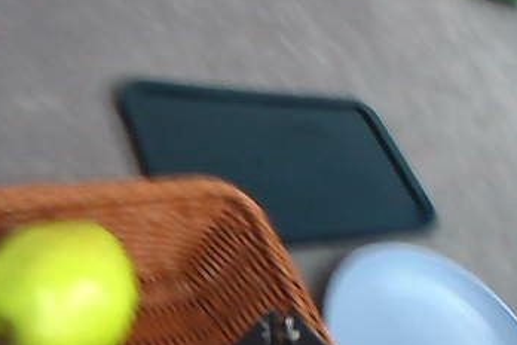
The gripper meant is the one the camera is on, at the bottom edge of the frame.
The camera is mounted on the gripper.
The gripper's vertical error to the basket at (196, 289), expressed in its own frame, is 127mm down.
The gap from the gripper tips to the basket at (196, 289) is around 292mm.
